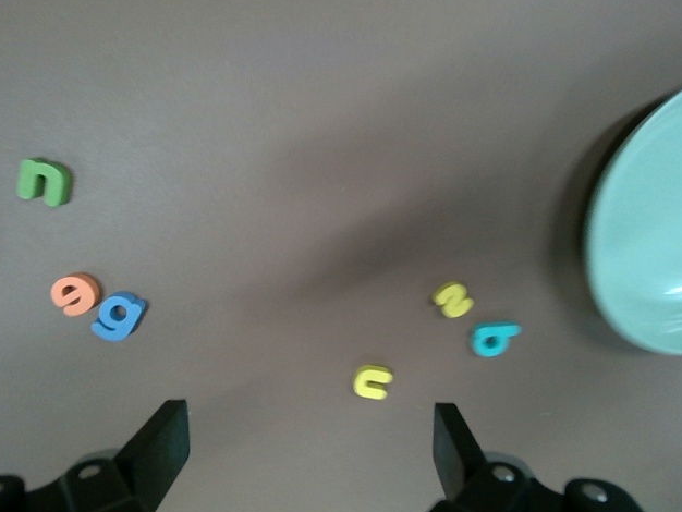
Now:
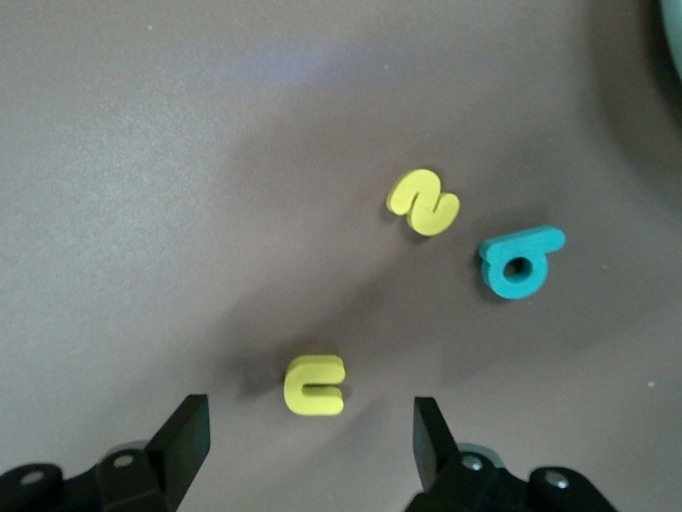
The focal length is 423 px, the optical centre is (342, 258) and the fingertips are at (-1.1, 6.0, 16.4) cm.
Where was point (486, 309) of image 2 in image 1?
[468, 359]
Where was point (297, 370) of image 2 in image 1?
[364, 372]
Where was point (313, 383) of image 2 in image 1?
[372, 380]
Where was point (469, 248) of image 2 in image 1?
[468, 326]
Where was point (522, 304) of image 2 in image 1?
[488, 360]
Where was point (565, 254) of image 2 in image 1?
[518, 338]
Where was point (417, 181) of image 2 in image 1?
[454, 290]
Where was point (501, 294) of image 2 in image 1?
[479, 353]
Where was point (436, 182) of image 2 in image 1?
[464, 291]
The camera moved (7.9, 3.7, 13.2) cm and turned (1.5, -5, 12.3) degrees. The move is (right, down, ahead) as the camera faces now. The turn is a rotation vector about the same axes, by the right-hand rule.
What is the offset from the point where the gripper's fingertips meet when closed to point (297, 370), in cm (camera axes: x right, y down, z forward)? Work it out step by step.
Match in image 1: (364, 372)
Lens distortion: small
Corrected for the turn = (364, 372) rotated by (-1.5, 5, -12.3) degrees = (427, 374)
Disparity in x = 427 - 297 = 130 px
Pixels from centre = 427 - 342 = 85 px
Depth = (focal length * move right - pixels from centre * move ahead) / disparity = (423 * 7.9 - 85 * 13.2) / 130 = (3341.7 - 1122) / 130 = 2219.7 / 130 = 17.1 cm
Right of the camera = (x - centre x) * depth / focal length = (297 - 342) * 17.1 / 423 = -1.8 cm
Down from the camera = (y - centre y) * depth / focal length = (370 - 258) * 17.1 / 423 = 4.5 cm
From the fingertips = (right, down, depth) - fingertips = (-1.8, 4.5, 17.1) - (-1.1, 6.0, 16.4) = (-0.7, -1.5, 0.7) cm
If I closed now, would that point be between the fingertips? maybe
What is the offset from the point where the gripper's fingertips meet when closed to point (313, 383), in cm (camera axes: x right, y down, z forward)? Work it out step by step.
Match in image 1: (372, 380)
Lens distortion: small
Corrected for the turn = (372, 380) rotated by (-1.5, 5, -12.3) degrees = (437, 380)
Disparity in x = 437 - 313 = 124 px
Pixels from centre = 437 - 342 = 95 px
Depth = (focal length * move right - pixels from centre * move ahead) / disparity = (423 * 7.9 - 95 * 13.2) / 124 = (3341.7 - 1254) / 124 = 2087.7 / 124 = 16.8 cm
Right of the camera = (x - centre x) * depth / focal length = (313 - 342) * 16.8 / 423 = -1.2 cm
Down from the camera = (y - centre y) * depth / focal length = (383 - 258) * 16.8 / 423 = 5.0 cm
From the fingertips = (right, down, depth) - fingertips = (-1.2, 5.0, 16.8) - (-1.1, 6.0, 16.4) = (-0.1, -1.0, 0.4) cm
If I closed now, would that point be between the fingertips? maybe
